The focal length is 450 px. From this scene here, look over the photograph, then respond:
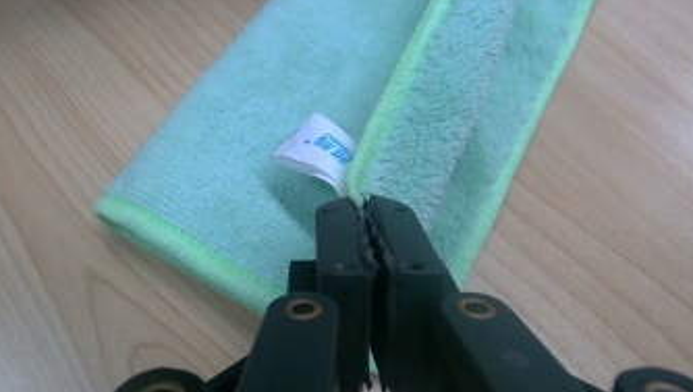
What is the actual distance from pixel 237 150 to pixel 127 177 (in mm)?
39

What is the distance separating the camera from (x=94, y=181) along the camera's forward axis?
15.6 centimetres

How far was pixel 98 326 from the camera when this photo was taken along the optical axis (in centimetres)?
13.3

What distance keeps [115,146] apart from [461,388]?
151 millimetres

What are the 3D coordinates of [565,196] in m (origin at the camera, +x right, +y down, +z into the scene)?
(0.078, 0.000, 0.166)

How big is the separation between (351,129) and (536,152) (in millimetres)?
70

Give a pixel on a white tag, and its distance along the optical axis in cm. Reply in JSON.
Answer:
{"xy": [316, 148], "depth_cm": 14.2}

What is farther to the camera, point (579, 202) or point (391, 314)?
point (579, 202)

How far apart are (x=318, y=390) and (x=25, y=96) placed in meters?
0.182

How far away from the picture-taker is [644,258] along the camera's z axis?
156 mm

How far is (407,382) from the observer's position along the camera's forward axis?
0.078 metres

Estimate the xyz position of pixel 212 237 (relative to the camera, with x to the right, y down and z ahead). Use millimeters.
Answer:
(-43, 13, 141)

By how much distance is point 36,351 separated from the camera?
0.128 metres

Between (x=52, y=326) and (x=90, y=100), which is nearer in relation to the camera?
(x=52, y=326)

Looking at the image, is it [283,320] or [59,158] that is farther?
[59,158]

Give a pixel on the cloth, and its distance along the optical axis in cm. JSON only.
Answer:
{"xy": [297, 86], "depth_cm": 17.7}

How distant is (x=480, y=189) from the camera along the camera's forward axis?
16.3cm

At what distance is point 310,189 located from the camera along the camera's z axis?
152 millimetres

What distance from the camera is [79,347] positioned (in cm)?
13.0
